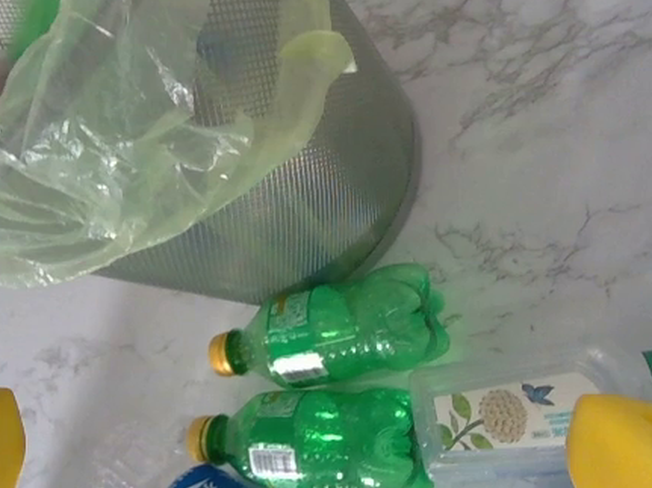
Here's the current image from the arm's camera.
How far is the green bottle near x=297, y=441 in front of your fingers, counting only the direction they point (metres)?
It's 0.177 m.
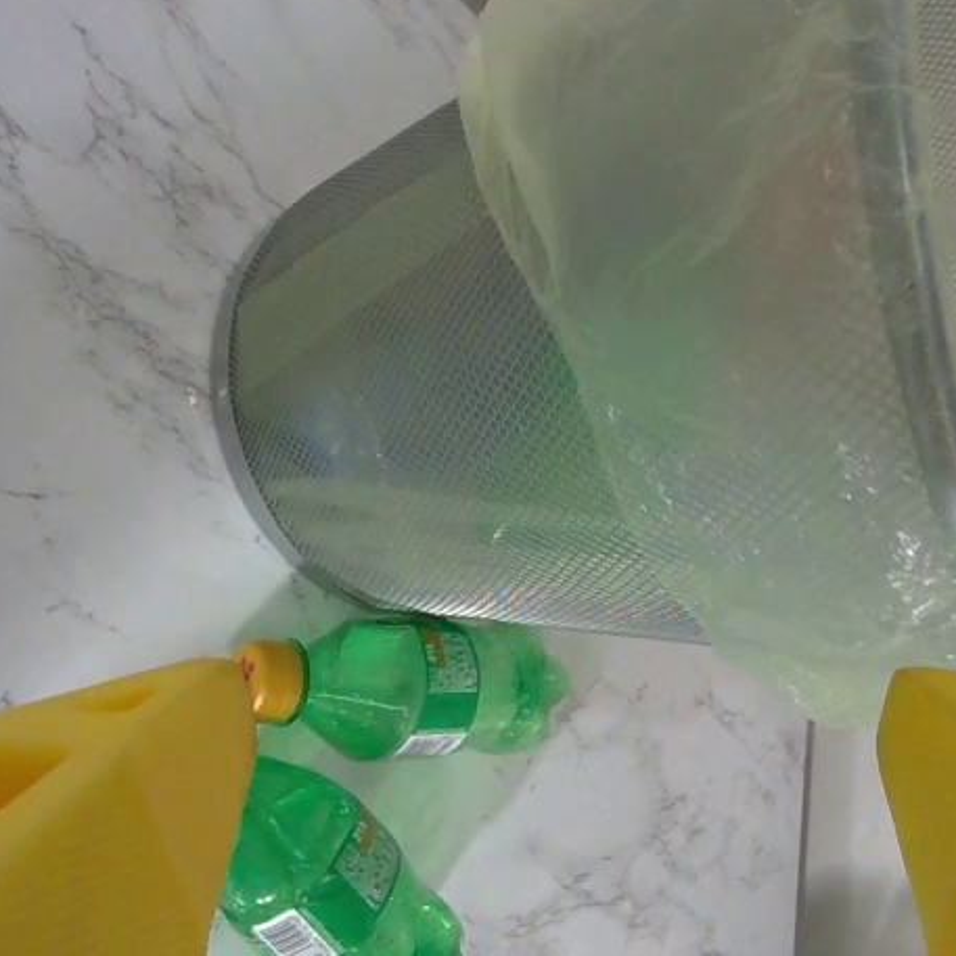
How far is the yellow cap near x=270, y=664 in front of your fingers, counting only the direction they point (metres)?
It's 0.150 m.
